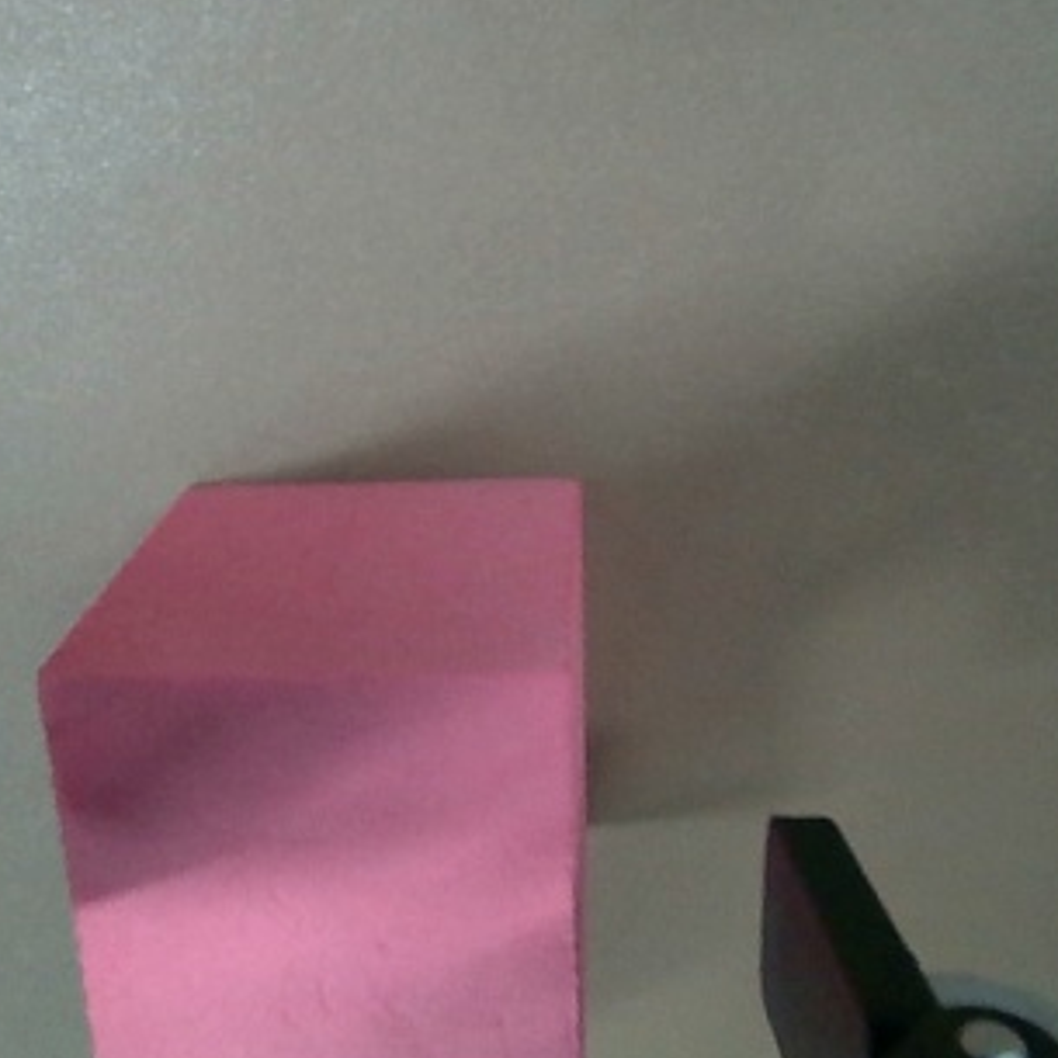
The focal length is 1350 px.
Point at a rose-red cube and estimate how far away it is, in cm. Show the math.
Pixel: (331, 865)
Opposite edges: (57, 799), (584, 799)
Size in the image = 584 - 57 = 527 px
Physical size ≈ 6.0 cm
Depth = focal length * physical size / size in the image = 1350 * 6.0 / 527 = 15.4 cm
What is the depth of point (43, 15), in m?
0.19
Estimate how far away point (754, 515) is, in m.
0.20
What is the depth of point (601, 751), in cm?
21.1
